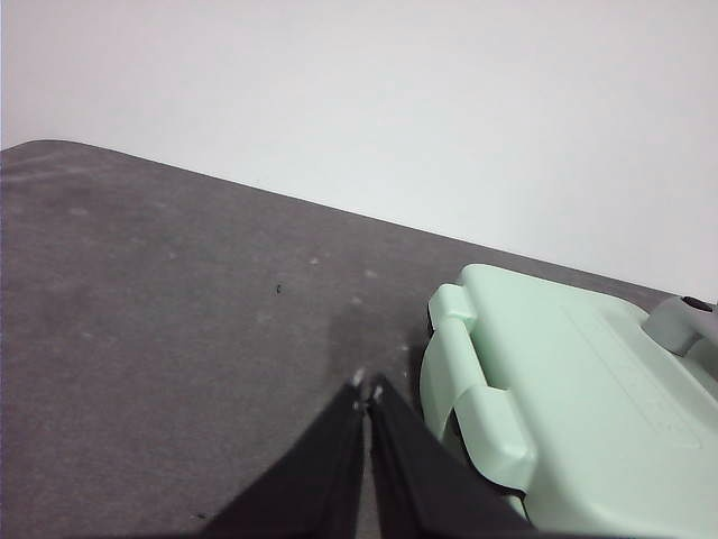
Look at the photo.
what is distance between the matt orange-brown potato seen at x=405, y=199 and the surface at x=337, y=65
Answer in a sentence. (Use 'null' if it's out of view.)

null

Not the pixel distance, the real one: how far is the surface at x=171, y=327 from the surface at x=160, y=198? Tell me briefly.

Best guess: 10.6 inches.

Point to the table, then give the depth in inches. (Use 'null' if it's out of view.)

x=169, y=316, 15.5 inches

